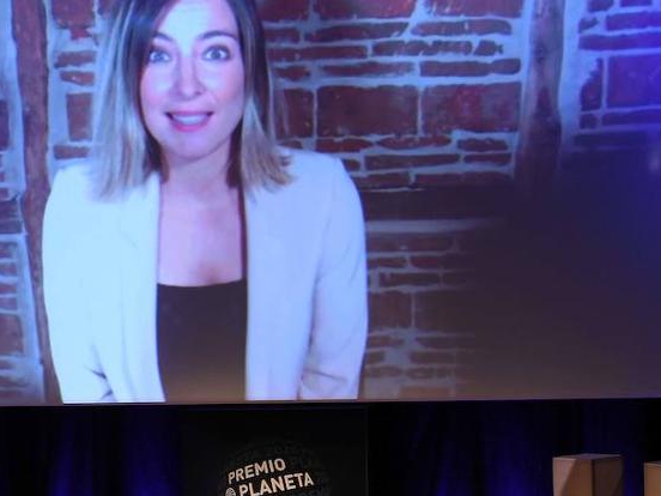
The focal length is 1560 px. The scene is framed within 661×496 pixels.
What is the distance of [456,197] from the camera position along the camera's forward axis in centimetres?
1129

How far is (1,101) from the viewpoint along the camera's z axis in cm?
1156

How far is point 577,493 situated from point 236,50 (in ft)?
13.5

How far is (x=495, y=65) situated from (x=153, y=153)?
8.38 feet

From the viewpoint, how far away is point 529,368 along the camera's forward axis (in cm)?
1126

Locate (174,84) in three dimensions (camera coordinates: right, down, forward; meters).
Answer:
(-1.14, -1.19, 11.38)

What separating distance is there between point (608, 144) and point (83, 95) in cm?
383

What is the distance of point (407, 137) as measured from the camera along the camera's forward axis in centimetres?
1128

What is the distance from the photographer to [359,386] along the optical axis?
11389 millimetres

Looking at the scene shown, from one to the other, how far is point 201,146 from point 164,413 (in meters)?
2.50

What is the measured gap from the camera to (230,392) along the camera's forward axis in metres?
11.4

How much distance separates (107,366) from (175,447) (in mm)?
1474

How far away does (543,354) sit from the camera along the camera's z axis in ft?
36.9

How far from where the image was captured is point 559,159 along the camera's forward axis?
11.2m

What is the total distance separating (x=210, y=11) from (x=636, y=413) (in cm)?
471

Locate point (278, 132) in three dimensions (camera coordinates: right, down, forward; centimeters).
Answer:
(-38, -84, 1134)

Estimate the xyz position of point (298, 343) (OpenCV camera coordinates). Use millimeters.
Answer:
(-233, 699, 11425)

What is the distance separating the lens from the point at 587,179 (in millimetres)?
11212
